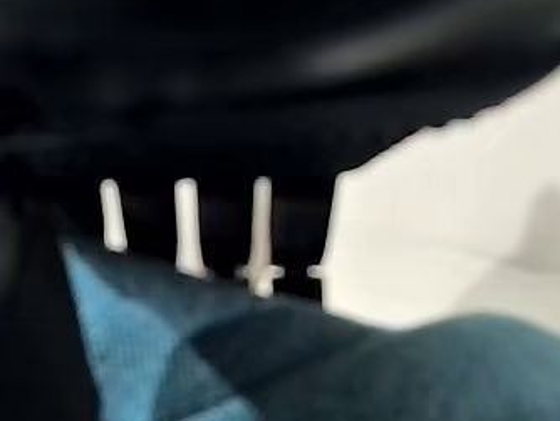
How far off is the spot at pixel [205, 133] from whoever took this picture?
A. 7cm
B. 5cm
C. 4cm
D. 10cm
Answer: A
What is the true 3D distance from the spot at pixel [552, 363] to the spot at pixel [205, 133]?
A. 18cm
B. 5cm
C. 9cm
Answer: C
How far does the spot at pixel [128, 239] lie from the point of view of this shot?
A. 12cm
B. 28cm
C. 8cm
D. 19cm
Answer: A
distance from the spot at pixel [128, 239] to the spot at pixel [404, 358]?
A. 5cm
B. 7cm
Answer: B
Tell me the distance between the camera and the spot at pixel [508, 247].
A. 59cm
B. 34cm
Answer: B
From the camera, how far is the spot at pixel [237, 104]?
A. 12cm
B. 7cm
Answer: B
